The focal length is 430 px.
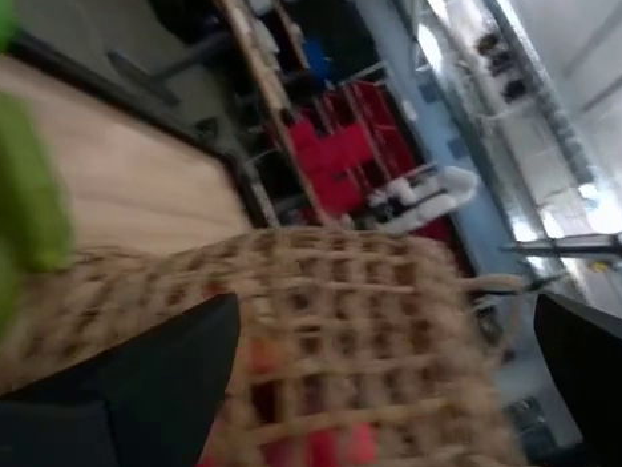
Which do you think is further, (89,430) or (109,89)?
(109,89)

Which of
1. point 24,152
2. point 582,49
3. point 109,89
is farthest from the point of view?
point 582,49

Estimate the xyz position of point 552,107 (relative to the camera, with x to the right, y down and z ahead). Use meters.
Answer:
(2.316, -1.216, 3.915)

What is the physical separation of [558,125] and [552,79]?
0.448 metres

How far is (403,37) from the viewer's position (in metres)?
5.138

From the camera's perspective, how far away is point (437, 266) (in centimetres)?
28.0

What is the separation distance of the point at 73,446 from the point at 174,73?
136.72 inches

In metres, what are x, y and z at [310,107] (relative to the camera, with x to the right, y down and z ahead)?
(0.003, -1.425, 4.906)

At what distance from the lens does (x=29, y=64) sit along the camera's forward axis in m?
0.407

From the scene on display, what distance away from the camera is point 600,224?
12.725 feet

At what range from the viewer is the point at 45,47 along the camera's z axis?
420 millimetres

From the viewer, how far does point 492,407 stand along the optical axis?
0.711 feet

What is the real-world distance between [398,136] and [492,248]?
5.506ft

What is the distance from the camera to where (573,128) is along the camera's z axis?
12.502 feet

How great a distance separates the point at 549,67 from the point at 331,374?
185.00 inches

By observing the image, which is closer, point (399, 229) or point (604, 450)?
point (604, 450)

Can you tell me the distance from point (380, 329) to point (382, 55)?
540.7 cm

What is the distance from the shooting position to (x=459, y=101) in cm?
489.0

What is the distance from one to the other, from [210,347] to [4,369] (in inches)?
8.46

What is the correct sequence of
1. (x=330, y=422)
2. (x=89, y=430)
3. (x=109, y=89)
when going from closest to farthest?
(x=89, y=430), (x=330, y=422), (x=109, y=89)

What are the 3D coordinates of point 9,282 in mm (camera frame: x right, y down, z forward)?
(-130, 22, 200)

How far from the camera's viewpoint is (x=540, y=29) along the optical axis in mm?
3963

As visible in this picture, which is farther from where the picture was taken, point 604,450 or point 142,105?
point 142,105
